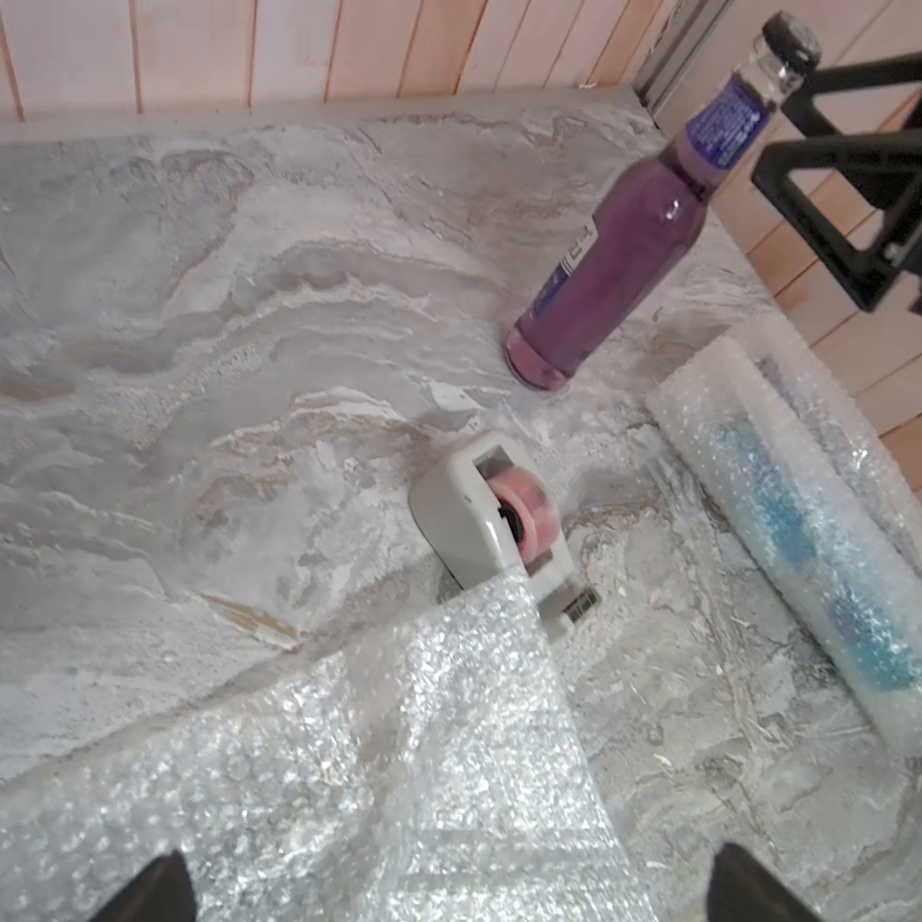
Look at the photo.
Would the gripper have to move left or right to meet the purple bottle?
right
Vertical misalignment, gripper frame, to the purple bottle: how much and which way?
83 mm up
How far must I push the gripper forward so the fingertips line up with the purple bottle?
about 281 mm
